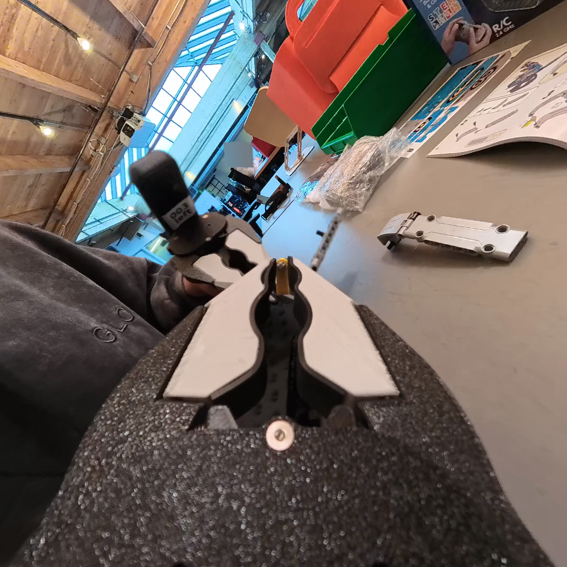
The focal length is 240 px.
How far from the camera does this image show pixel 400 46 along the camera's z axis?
0.41 metres

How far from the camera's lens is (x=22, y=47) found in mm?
2663

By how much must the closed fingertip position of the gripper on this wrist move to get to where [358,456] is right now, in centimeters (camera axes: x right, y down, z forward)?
(1.6, 5.0, -10.4)

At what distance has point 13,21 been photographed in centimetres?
244.5

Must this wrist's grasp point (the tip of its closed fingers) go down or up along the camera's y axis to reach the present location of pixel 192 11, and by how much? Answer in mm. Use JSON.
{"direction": "up", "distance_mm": 4381}

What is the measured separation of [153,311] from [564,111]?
496mm

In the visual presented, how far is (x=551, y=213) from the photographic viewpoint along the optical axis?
0.15m

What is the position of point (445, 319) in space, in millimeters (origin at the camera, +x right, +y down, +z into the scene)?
(113, 25, 166)

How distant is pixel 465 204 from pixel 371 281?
0.11 m

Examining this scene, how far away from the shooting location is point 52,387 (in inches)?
8.13

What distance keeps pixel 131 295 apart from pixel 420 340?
40.8 cm

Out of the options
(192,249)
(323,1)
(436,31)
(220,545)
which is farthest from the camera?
(323,1)

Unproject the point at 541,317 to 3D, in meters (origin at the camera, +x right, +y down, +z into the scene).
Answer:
(0.138, 0.018, 0.127)

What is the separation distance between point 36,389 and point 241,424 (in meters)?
0.17

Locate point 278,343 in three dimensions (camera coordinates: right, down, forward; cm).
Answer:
(-0.5, 6.9, 27.6)

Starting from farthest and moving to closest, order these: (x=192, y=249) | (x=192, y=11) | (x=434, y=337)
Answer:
(x=192, y=11)
(x=192, y=249)
(x=434, y=337)

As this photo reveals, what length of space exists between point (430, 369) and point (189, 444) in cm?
6.6

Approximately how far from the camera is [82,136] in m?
4.15

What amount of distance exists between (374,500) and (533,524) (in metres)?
0.11

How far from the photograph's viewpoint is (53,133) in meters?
3.58

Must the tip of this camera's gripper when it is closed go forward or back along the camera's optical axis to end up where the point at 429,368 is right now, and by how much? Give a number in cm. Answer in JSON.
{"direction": "back", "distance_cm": 8.2}

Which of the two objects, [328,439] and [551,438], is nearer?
[328,439]

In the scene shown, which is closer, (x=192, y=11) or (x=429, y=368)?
(x=429, y=368)

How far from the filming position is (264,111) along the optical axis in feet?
3.55

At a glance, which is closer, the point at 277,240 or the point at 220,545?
the point at 220,545

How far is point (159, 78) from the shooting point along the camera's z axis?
412.0 centimetres

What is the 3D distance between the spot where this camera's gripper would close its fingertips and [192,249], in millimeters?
146
